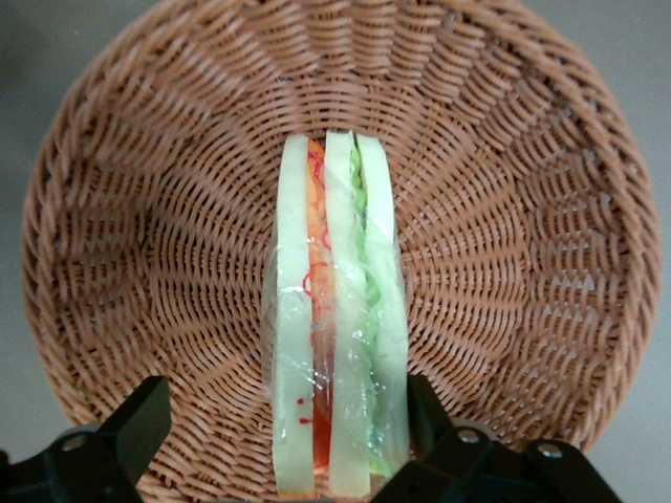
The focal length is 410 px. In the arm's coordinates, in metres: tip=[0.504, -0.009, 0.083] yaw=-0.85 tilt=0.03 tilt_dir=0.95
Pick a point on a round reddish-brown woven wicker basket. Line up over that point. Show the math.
Round reddish-brown woven wicker basket: at (527, 219)
Where the gripper would land: (308, 386)
Gap right in the image ~ 0.116 m
Gap up in the image ~ 0.062 m
Image right, in the arm's axes = (cos(yaw), sin(yaw)) = (cos(-0.85), sin(-0.85)) = (0.660, -0.751)
Image up, in the arm's axes = (-sin(yaw), cos(yaw)) = (0.751, 0.660)
Move = gap right * image right + gap up * image up = 0.116 * (0.660, -0.751) + 0.062 * (0.751, 0.660) = (0.123, -0.046) m
Target = tip + move = (0.504, -0.009) + (0.123, -0.046) = (0.627, -0.055) m
Distance to move = sqrt(0.123**2 + (-0.046)**2) = 0.131 m
Lined up before moving (within 0.02 m)? 0.131 >= 0.02, so no
